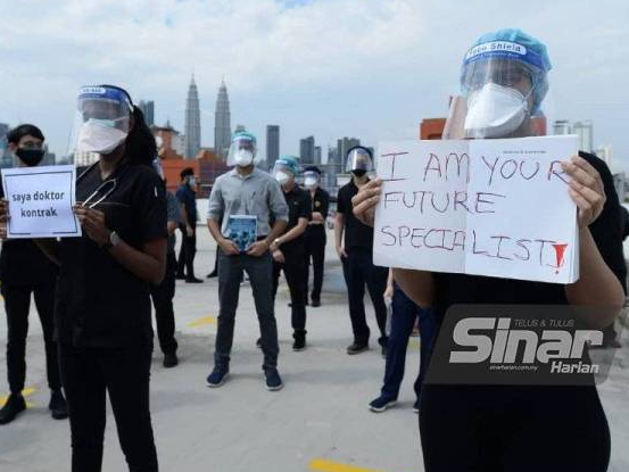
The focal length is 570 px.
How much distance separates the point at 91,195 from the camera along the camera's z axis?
99.9 inches

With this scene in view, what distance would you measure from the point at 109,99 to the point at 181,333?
14.3 ft

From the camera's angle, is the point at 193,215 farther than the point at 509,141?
Yes

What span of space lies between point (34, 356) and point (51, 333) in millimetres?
1749

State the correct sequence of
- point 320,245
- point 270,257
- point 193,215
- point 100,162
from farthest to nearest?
1. point 193,215
2. point 320,245
3. point 270,257
4. point 100,162

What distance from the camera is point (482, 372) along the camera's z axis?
5.83 ft

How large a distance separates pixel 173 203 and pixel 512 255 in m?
4.83

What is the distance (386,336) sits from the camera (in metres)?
5.96

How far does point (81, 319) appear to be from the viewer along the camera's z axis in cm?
244

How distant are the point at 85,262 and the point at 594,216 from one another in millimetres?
1958

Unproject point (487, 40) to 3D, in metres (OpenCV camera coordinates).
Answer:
(0.53, -0.60, 1.75)

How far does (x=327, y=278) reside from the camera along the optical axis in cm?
1126

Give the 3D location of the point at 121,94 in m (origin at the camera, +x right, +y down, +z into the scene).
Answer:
(-0.90, -0.66, 2.67)

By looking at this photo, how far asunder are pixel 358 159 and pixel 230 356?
2.51m

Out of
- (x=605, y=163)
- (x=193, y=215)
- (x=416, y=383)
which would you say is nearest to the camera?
(x=605, y=163)

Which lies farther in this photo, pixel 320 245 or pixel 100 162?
pixel 320 245

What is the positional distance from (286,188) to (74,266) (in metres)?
4.58

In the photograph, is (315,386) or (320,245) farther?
(320,245)

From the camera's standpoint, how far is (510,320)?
69.0 inches

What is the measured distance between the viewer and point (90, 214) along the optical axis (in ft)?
7.61

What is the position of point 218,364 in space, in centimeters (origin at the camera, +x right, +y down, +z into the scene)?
(-80, 108, 483)

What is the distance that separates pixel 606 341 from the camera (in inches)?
71.8

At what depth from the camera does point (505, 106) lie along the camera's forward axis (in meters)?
1.70
